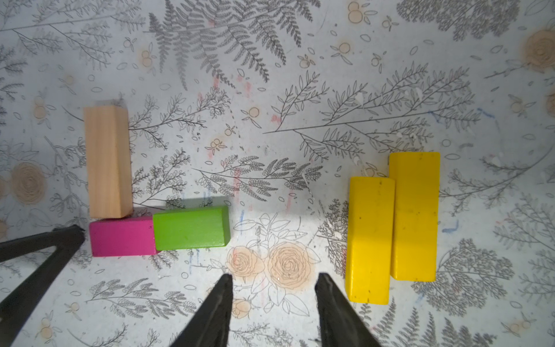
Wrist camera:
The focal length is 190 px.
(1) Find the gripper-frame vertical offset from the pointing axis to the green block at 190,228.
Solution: Down by 2.2 cm.
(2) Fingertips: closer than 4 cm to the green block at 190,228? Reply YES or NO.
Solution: NO.
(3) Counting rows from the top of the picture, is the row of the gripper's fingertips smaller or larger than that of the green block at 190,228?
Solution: Larger.
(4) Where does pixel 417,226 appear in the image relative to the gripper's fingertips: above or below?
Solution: Above.
